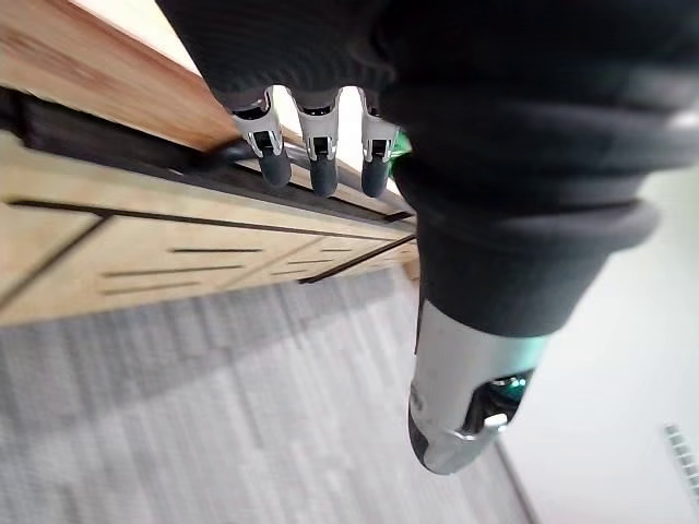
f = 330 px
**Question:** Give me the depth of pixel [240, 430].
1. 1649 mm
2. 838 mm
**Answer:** 2.

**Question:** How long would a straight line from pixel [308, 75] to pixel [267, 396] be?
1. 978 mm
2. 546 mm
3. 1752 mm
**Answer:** 1.

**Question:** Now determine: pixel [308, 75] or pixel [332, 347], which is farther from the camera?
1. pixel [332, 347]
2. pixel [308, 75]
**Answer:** 1.

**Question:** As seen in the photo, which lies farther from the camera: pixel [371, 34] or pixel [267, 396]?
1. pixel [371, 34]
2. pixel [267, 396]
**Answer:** 2.

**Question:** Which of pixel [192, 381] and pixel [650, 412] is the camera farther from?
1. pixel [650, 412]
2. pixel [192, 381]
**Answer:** 1.

